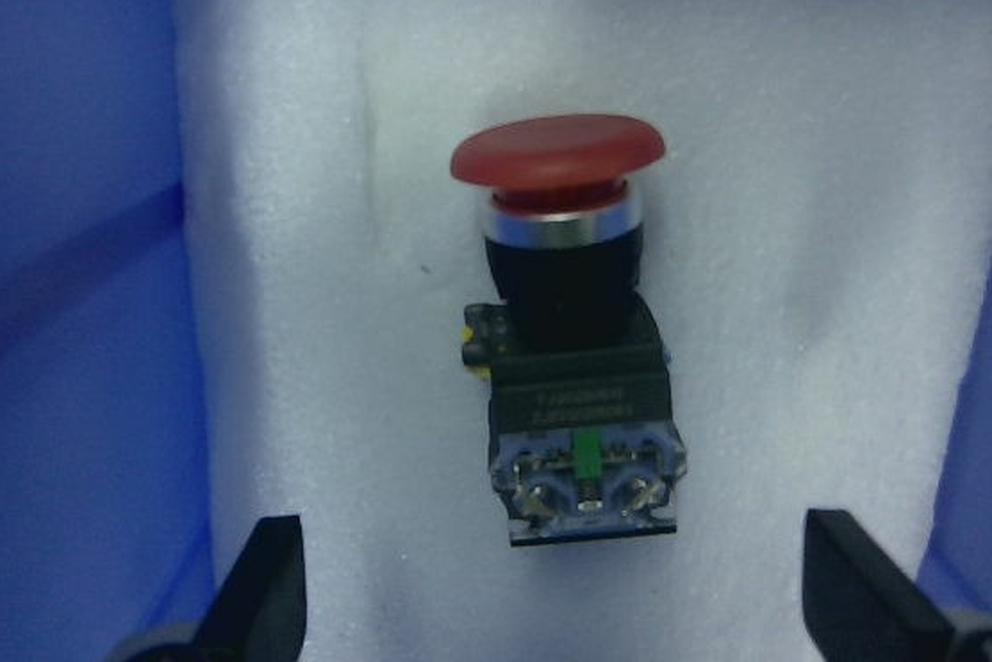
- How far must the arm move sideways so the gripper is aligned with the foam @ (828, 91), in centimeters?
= right: 5.7
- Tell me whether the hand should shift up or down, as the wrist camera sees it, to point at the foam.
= up
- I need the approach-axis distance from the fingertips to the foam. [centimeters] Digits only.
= 1.6
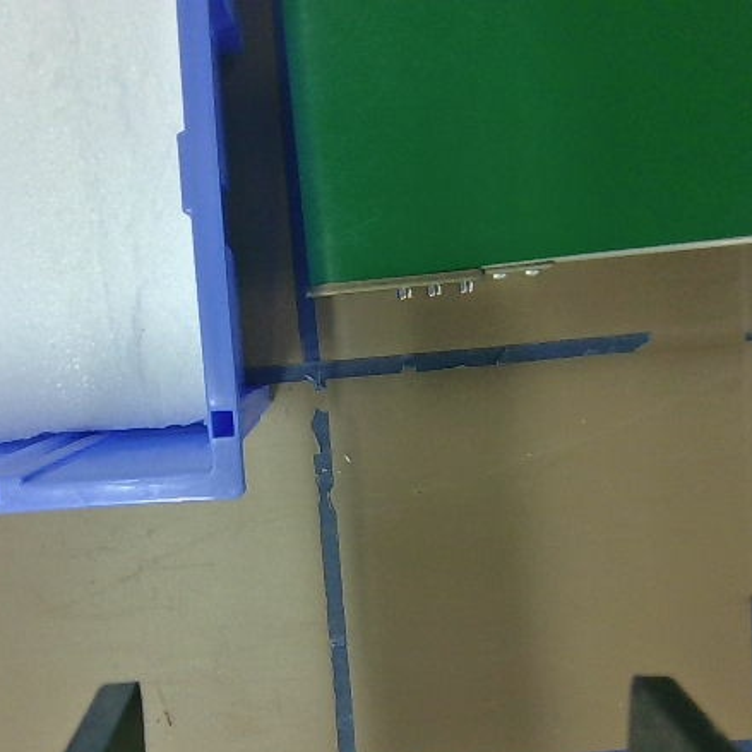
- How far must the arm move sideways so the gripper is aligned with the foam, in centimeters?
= left: 15.7
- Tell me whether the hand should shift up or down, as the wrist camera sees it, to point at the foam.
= up
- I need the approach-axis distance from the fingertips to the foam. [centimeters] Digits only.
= 25.8
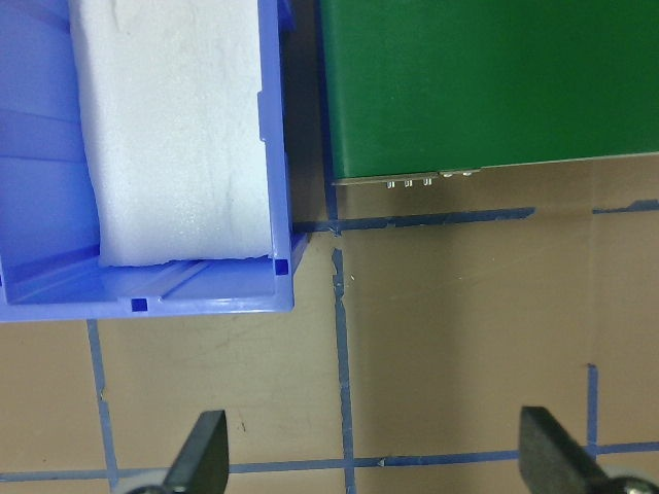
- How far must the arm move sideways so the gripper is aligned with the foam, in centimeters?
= left: 14.8
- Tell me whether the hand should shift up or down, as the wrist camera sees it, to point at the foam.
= up
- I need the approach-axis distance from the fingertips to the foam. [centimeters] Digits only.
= 25.3
